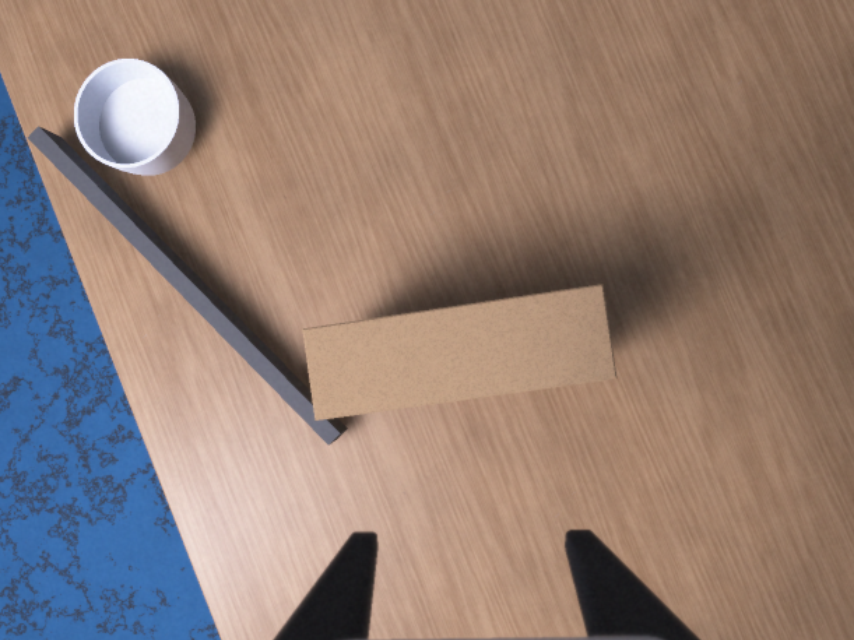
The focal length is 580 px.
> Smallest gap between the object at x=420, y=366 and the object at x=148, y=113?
16.1 cm
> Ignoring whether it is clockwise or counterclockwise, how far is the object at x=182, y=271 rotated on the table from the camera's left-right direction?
45°
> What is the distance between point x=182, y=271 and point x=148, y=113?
11.2 cm
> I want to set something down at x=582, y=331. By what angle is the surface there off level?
0°
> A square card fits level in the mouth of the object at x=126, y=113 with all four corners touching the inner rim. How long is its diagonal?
6.5 cm
